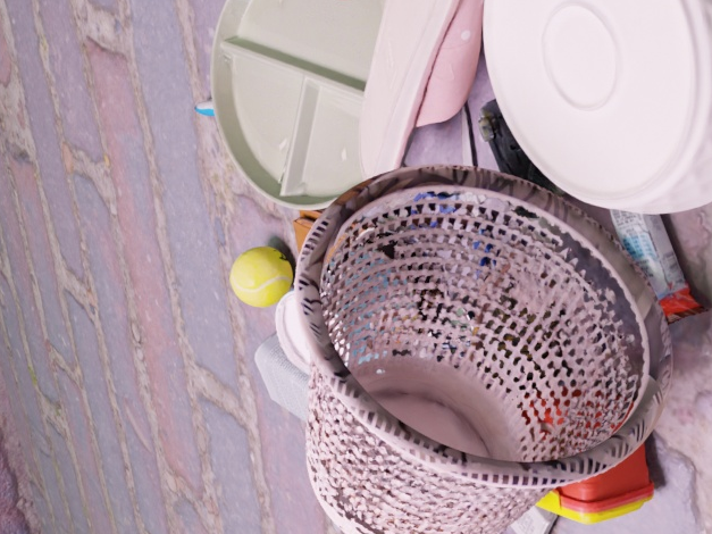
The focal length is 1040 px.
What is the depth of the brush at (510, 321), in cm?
79.3
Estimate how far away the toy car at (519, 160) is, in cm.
73.6
